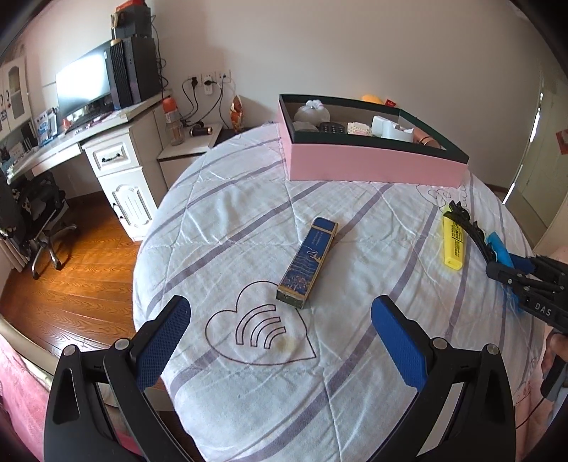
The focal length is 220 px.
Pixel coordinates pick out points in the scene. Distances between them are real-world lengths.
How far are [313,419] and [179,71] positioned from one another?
1.465 metres

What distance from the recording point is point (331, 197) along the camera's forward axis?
0.224 meters

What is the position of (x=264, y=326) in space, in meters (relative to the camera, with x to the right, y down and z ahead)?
(-0.009, 0.059, 0.131)

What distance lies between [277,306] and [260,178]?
0.516 ft

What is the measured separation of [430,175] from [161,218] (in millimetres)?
344

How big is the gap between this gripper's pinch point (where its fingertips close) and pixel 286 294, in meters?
0.007

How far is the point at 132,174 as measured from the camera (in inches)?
31.80

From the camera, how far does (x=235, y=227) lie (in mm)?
191

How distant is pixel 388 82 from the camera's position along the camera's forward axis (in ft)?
3.421

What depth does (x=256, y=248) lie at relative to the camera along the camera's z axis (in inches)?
6.89

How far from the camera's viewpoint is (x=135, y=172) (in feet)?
2.640

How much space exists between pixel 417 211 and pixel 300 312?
0.182 meters

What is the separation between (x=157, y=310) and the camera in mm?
134

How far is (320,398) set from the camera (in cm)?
9.7

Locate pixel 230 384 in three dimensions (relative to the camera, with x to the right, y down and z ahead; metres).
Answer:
(-0.028, 0.088, 0.104)

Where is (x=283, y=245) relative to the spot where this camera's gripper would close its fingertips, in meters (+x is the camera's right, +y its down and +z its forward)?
(0.004, -0.026, 0.048)

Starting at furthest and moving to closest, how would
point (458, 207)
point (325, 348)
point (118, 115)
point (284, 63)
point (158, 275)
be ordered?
point (284, 63) > point (118, 115) > point (458, 207) > point (158, 275) > point (325, 348)

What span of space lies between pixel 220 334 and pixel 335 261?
0.101 metres

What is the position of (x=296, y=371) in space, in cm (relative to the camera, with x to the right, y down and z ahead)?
(1.0, 8.0, 11.0)

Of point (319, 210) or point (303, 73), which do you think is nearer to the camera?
point (319, 210)

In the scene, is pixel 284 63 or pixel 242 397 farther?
pixel 284 63

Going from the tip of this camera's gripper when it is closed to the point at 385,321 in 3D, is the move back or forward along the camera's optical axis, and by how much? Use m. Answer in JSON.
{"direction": "back", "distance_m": 0.042}

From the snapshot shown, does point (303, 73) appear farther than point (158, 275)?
Yes

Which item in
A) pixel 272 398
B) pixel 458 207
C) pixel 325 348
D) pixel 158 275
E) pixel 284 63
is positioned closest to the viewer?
pixel 272 398

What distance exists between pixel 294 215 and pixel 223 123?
1249mm

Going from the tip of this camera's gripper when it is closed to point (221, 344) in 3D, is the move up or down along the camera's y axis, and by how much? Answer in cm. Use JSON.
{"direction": "down", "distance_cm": 3.4}

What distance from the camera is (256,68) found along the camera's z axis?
0.980m
